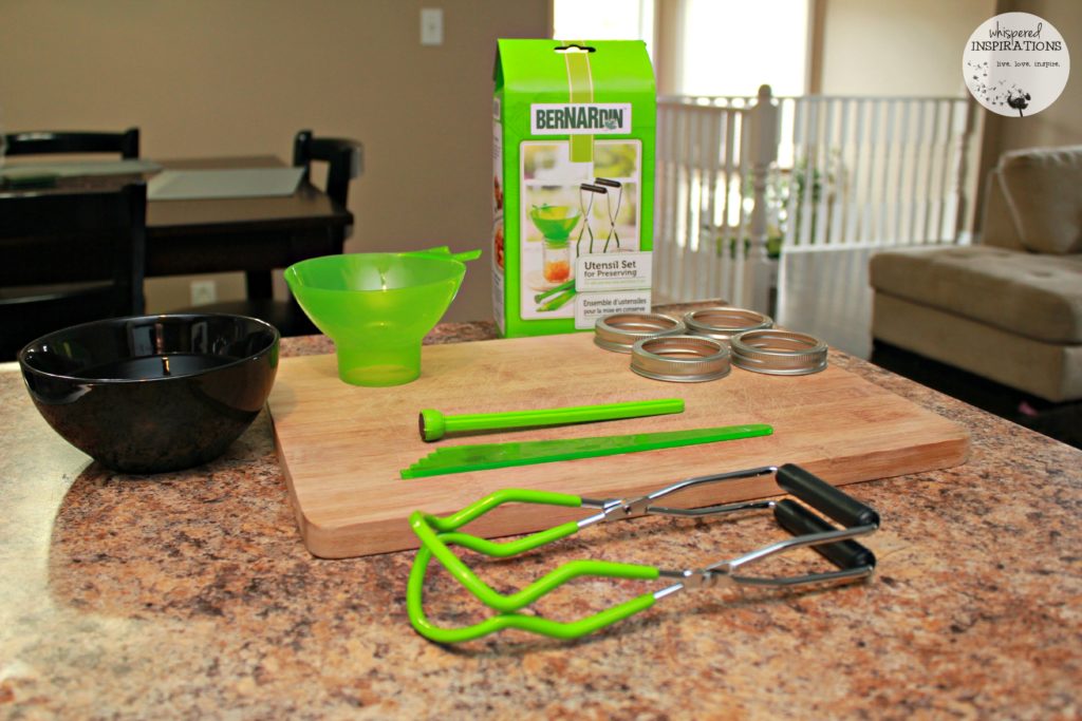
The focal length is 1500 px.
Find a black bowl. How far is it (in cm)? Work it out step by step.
Location: (152, 386)
Endpoints: (32, 395), (274, 375)
Size in pixels = sqrt((274 - 32)^2 + (395 - 375)^2) = 243 px
Physical size: about 14.2 cm
Distance from the camera = focal length * physical size / size in pixels = 1500 * 14.2 / 243 = 87.7 cm
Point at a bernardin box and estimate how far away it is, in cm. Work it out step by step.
Location: (571, 183)
Endpoints: (564, 331), (579, 42)
Size in pixels = sqrt((579 - 564)^2 + (331 - 42)^2) = 289 px
Physical size: about 21.4 cm
Distance from the camera = focal length * physical size / size in pixels = 1500 * 21.4 / 289 = 111.1 cm
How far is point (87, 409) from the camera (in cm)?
84.4
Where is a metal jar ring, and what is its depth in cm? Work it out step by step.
Location: (778, 353)
Endpoints: (730, 346), (825, 356)
Size in pixels = sqrt((825 - 730)^2 + (356 - 346)^2) = 96 px
Physical size: about 6.5 cm
Distance from the camera = focal length * physical size / size in pixels = 1500 * 6.5 / 96 = 101.6 cm
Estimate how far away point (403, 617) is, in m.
0.75
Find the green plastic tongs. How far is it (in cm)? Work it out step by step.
Location: (620, 509)
Endpoints: (409, 581), (876, 519)
Size in pixels = sqrt((876 - 409)^2 + (581 - 519)^2) = 471 px
Physical size: about 24.3 cm
Distance from the camera = focal length * physical size / size in pixels = 1500 * 24.3 / 471 = 77.4 cm
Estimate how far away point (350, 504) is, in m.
0.82
